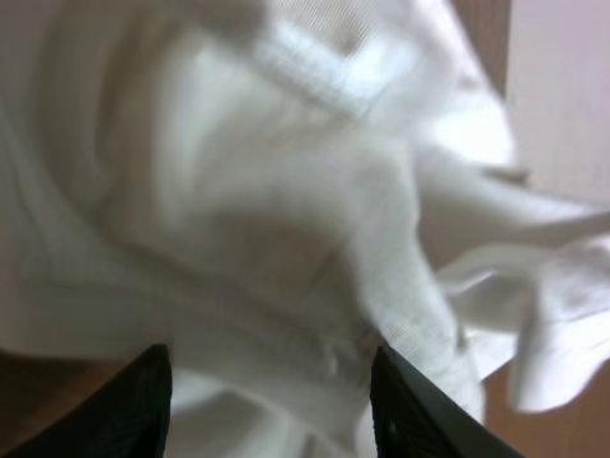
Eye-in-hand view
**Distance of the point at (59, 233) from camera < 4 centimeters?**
no

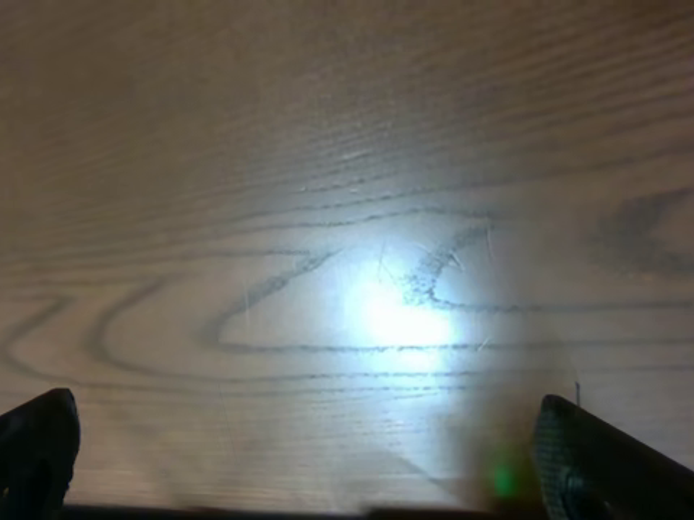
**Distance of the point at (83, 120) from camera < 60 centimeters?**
yes

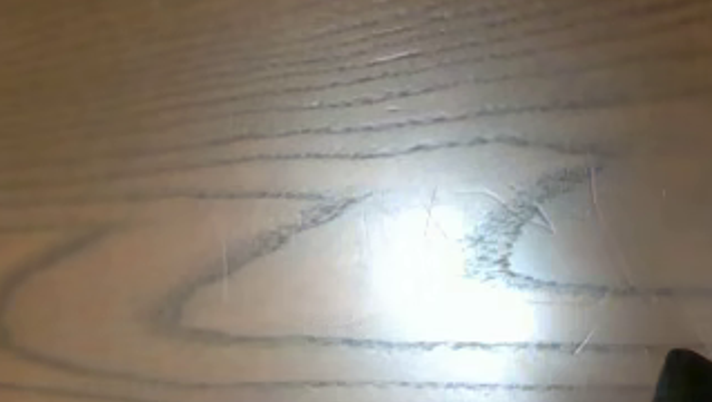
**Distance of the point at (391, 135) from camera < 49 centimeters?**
yes

